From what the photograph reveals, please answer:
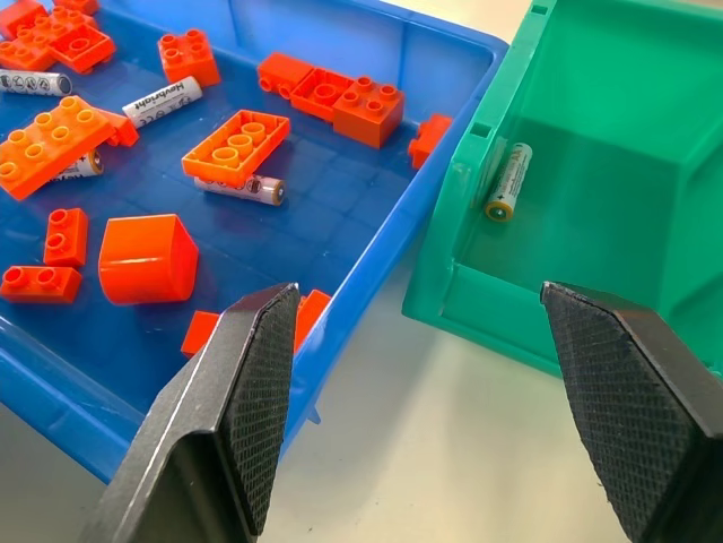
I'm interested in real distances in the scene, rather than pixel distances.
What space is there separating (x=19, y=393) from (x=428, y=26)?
0.761 ft

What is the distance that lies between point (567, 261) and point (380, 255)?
0.124m

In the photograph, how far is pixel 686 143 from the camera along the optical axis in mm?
255

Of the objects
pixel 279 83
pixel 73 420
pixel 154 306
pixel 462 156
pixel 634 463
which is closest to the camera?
pixel 634 463

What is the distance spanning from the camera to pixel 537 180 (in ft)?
0.842

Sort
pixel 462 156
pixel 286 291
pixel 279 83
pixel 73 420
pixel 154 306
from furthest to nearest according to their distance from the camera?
1. pixel 279 83
2. pixel 154 306
3. pixel 462 156
4. pixel 73 420
5. pixel 286 291

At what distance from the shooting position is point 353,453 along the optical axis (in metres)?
0.178

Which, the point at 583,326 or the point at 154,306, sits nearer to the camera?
the point at 583,326

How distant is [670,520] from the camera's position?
0.060 m

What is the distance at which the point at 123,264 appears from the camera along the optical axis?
183 millimetres

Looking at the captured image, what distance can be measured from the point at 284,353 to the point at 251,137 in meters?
0.184

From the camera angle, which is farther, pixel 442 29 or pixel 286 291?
pixel 442 29

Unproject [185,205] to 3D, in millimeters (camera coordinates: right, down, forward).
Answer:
(-91, -35, 238)

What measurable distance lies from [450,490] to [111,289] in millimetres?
159

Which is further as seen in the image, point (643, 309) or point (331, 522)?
point (331, 522)

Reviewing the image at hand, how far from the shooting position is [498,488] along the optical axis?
6.75 inches

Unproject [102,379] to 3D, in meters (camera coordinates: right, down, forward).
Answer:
(-0.106, 0.045, 0.185)

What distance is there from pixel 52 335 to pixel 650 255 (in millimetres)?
294

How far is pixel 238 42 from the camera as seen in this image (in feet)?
0.965

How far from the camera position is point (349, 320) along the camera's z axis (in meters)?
0.146

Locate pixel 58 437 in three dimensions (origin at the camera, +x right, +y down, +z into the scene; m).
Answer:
(-0.079, 0.044, 0.116)

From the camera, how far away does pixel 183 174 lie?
25.1cm

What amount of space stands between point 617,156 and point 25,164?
1.081ft
